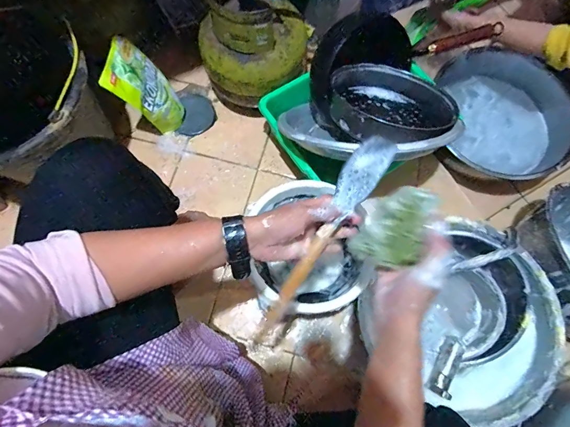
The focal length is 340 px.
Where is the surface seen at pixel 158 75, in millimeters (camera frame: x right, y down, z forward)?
(-296, -323, 783)

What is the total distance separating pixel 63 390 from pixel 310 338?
0.550 metres

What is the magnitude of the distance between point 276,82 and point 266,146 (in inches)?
6.32

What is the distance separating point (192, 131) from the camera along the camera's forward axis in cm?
86.8

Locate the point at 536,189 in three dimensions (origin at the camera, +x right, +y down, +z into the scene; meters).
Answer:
(0.691, -0.067, 0.922)

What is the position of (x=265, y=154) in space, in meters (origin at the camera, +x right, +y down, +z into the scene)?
(-0.048, -0.151, 0.851)

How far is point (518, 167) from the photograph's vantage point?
0.922 m

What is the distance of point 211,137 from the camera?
86.7cm

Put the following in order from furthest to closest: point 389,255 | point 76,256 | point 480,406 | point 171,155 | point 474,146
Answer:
point 474,146, point 171,155, point 480,406, point 389,255, point 76,256

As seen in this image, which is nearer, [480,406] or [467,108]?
[480,406]

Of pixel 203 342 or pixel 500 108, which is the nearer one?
pixel 203 342

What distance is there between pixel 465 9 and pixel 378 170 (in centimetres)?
71.0

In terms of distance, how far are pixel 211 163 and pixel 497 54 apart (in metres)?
0.831

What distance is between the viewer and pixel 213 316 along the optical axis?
0.740 m

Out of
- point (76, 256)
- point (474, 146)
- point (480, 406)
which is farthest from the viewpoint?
point (474, 146)

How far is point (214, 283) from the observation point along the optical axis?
76.5 centimetres

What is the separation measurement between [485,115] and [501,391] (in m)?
0.717

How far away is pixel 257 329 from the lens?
728 millimetres

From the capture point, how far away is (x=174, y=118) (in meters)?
0.842

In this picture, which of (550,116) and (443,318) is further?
(550,116)

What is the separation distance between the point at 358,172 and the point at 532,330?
0.515m

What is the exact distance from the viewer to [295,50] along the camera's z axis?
762 millimetres

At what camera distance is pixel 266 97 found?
75.9 cm
